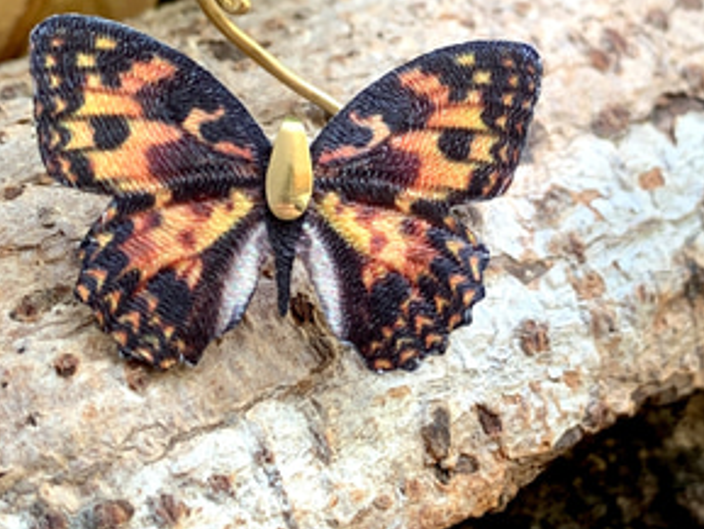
How far away from the viewer does the embroidered butterfly ring sit? (in millimetres) Leave out the unit.
Answer: 158
Depth of the surface at (10, 391) from the viewer? (in millimetres) Leave out the unit.
Answer: 160
What is the depth value of the surface at (549, 296)? (in millimetres) Leave out the unit.
Answer: 178
